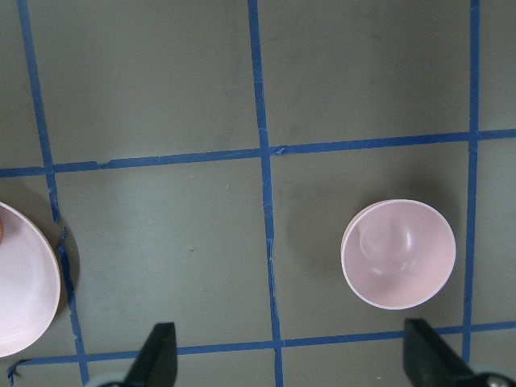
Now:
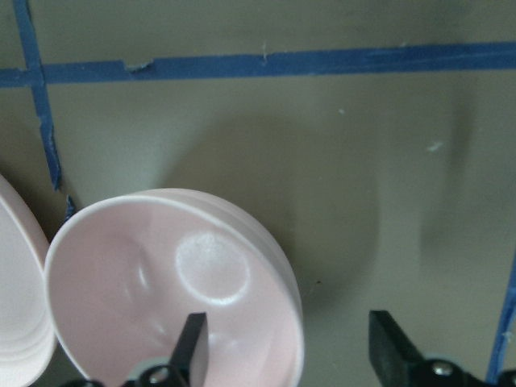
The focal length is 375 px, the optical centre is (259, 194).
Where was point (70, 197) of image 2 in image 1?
[64, 227]
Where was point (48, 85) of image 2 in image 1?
[56, 173]
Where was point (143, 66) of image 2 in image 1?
[106, 163]
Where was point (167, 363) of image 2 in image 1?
on the gripper
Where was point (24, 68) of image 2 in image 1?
[43, 166]
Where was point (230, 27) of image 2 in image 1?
[144, 146]
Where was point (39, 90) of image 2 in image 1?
[50, 176]
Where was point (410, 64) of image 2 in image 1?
[213, 158]
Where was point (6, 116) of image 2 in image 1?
[29, 189]
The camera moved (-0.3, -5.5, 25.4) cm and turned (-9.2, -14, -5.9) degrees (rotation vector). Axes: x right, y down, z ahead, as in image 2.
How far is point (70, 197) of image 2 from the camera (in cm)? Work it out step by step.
Same point in image 1: (64, 227)
Lens distortion: small
Without the rotation = (64, 227) rotated by (9.2, 14, 5.9) degrees = (170, 152)
Parallax in x = 170 - 70 = 100 px
Pixels from centre = 170 - 259 = -89 px
Depth = (focal length * move right - pixels from centre * move ahead) / parallax = (375 * (-0.3) - (-89) * 25.4) / 100 = (-112.5 - (-2260.6)) / 100 = 2148.1 / 100 = 21.5 cm
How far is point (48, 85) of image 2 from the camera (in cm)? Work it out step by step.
Same point in image 1: (56, 173)
Lens distortion: small
Without the rotation = (56, 173) rotated by (9.2, 14, 5.9) degrees = (165, 101)
Parallax in x = 165 - 48 = 117 px
Pixels from centre = 165 - 259 = -94 px
Depth = (focal length * move right - pixels from centre * move ahead) / parallax = (375 * (-0.3) - (-94) * 25.4) / 117 = (-112.5 - (-2387.6)) / 117 = 2275.1 / 117 = 19.4 cm
